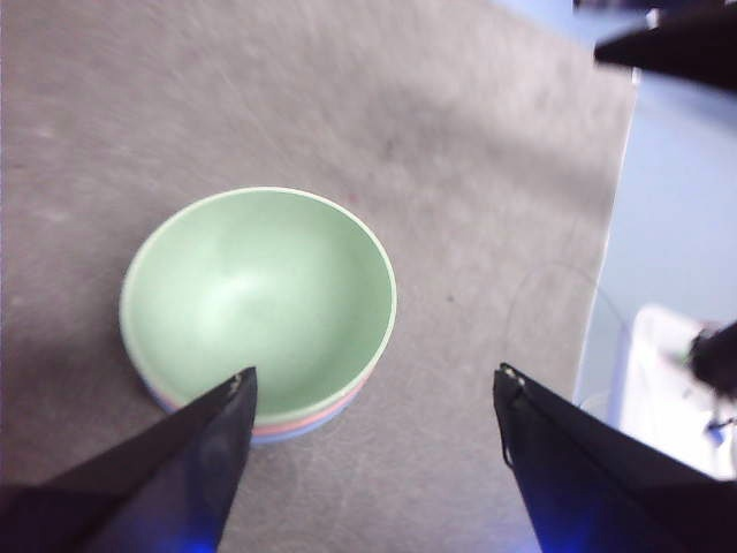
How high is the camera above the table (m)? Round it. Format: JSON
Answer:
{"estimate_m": 0.38}
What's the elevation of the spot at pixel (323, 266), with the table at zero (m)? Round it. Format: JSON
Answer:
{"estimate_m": 0.07}
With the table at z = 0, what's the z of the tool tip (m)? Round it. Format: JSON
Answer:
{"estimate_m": 0.26}
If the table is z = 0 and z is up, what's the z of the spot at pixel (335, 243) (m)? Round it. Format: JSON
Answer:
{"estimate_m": 0.09}
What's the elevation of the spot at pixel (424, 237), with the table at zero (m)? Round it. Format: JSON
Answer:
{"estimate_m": 0.00}
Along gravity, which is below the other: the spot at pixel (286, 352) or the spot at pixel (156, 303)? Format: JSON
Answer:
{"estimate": "spot at pixel (286, 352)"}
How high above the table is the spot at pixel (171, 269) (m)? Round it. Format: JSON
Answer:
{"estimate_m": 0.08}
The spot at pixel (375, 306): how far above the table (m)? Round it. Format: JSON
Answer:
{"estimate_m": 0.10}
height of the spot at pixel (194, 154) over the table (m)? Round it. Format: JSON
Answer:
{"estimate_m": 0.00}
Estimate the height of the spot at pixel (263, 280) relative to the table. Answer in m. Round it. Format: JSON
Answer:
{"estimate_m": 0.03}
